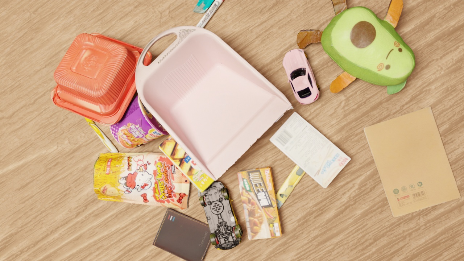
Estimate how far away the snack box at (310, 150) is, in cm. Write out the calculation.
Edge pixels: (281, 125), (337, 173)
Actual size ≈ 16.0 cm
Size in the image = √((337 − 281)² + (173 − 125)²) = 74 px
Focal length ≈ 330 px
Depth = focal length × actual size ÷ size in the image = 330 × 16.0 ÷ 74 = 71.4 cm
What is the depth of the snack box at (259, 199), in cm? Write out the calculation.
Edge pixels: (254, 169), (266, 238)
Actual size ≈ 15.6 cm
Size in the image = √((266 − 254)² + (238 − 169)²) = 70 px
Depth = focal length × actual size ÷ size in the image = 330 × 15.6 ÷ 70 = 73.5 cm
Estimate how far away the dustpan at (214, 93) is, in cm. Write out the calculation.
Edge pixels: (152, 39), (253, 144)
Actual size ≈ 28.9 cm
Size in the image = √((253 − 152)² + (144 − 39)²) = 146 px
Depth = focal length × actual size ÷ size in the image = 330 × 28.9 ÷ 146 = 65.3 cm
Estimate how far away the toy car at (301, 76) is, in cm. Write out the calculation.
Edge pixels: (290, 50), (310, 103)
Actual size ≈ 12.2 cm
Size in the image = √((310 − 290)² + (103 − 50)²) = 57 px
Depth = focal length × actual size ÷ size in the image = 330 × 12.2 ÷ 57 = 70.6 cm
